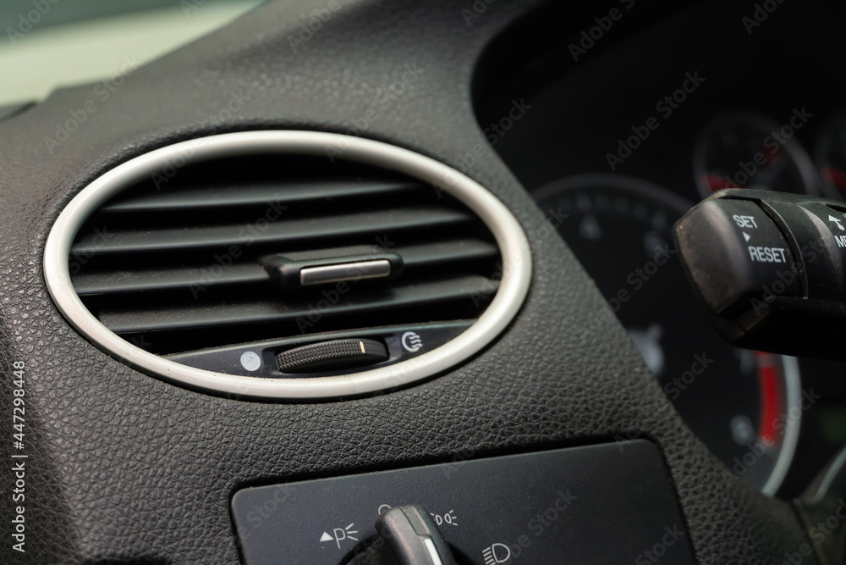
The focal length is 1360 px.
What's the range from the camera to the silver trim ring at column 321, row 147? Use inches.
14.2 in.

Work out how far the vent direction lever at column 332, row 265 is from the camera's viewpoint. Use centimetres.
33.4 cm.

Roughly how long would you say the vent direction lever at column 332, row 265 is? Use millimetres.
34 mm.

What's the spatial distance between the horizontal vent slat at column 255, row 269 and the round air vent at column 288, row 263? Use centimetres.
1.1 cm.

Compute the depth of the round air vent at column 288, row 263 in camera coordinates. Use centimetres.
33.1 cm.

